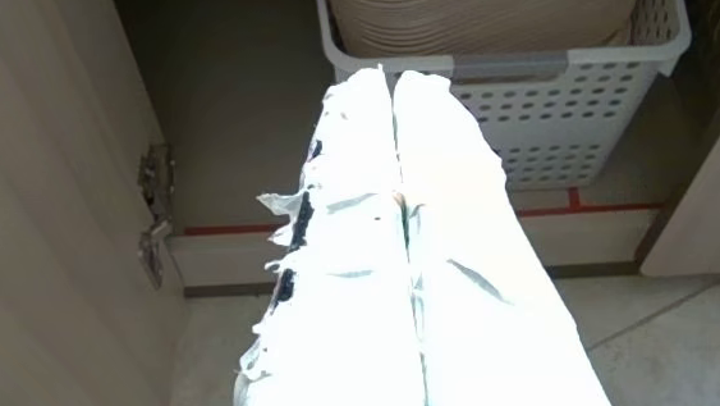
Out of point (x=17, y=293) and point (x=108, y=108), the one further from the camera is point (x=108, y=108).
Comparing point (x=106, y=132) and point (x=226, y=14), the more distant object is point (x=226, y=14).
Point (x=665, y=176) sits 29 in from the camera.
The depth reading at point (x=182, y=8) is 34 in.
